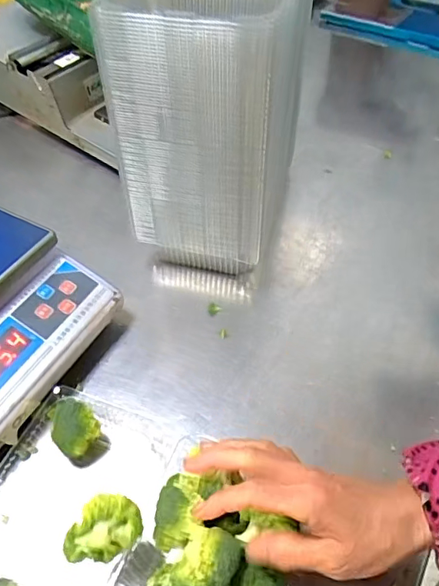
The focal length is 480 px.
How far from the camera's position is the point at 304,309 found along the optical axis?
619 millimetres

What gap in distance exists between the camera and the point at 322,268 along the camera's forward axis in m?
0.676

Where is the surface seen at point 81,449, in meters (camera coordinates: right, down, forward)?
(-0.136, 0.153, 0.480)

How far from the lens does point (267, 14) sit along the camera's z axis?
526mm

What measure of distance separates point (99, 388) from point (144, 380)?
0.166 feet

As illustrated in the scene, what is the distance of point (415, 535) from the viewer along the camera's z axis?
1.140 ft

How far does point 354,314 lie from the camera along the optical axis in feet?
2.047

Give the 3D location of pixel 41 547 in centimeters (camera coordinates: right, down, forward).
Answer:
(-16.4, 23.3, 45.3)

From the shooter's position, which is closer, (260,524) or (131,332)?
(260,524)

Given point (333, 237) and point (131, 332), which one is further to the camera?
point (333, 237)

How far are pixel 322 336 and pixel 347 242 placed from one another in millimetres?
186

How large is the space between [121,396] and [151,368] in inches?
1.94

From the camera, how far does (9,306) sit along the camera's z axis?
1.763ft

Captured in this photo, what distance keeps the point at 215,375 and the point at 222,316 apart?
0.273 feet

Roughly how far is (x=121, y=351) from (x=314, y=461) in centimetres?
25.0

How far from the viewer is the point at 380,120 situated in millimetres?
1204

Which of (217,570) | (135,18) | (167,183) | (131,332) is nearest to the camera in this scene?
(217,570)

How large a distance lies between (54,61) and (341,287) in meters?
0.611

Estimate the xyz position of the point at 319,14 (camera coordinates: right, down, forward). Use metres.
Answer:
(0.262, -0.731, 1.236)

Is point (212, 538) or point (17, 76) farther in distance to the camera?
point (17, 76)

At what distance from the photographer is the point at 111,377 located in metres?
0.558

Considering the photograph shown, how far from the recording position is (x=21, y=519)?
1.529ft

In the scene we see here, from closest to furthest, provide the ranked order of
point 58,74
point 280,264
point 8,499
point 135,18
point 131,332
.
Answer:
point 135,18, point 8,499, point 131,332, point 280,264, point 58,74
